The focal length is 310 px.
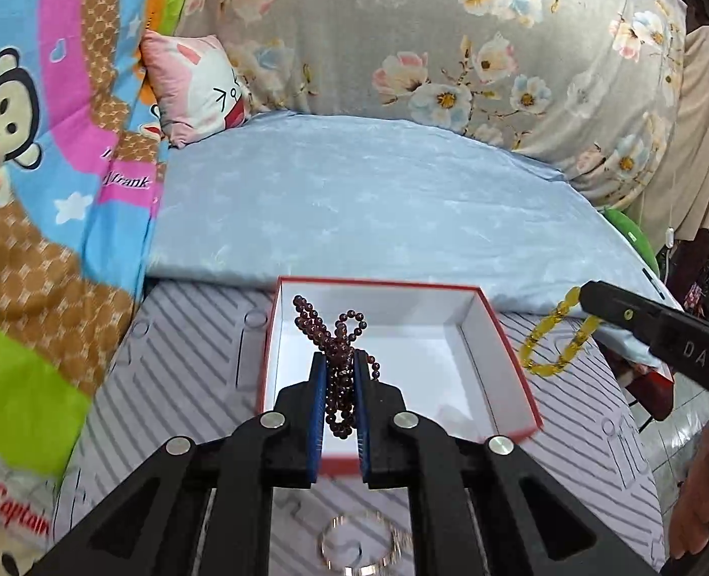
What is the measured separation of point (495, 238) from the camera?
0.509 m

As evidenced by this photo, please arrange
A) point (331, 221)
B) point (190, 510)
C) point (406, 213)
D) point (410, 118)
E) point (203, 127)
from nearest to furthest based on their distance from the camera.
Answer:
1. point (190, 510)
2. point (331, 221)
3. point (406, 213)
4. point (203, 127)
5. point (410, 118)

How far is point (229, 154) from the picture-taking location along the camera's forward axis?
0.618 meters

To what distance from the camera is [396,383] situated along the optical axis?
306 millimetres

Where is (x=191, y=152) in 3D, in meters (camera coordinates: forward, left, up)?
(0.616, 0.388, 0.325)

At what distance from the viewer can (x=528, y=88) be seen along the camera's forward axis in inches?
31.26

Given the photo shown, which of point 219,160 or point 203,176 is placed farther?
point 219,160

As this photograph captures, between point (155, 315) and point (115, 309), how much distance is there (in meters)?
0.055

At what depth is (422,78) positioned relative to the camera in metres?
0.837

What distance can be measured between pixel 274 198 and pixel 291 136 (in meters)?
0.400

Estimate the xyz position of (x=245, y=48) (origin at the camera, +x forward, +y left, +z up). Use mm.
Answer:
(736, 341, 774)

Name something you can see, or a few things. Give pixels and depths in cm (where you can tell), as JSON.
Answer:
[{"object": "pink pillow", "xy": [197, 83], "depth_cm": 59.8}, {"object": "open red box", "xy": [514, 370]}, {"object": "thin gold ring bracelet", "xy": [358, 542]}, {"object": "light blue quilt", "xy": [364, 204], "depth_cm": 51.5}, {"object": "dark red bead bracelet", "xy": [335, 340]}]

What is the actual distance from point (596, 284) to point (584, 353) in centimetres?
32.6

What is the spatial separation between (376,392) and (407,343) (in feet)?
0.875

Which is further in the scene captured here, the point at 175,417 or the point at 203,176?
the point at 203,176

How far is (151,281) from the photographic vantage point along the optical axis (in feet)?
1.158

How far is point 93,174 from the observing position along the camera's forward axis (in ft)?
1.040

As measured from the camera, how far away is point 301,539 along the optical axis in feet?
0.584
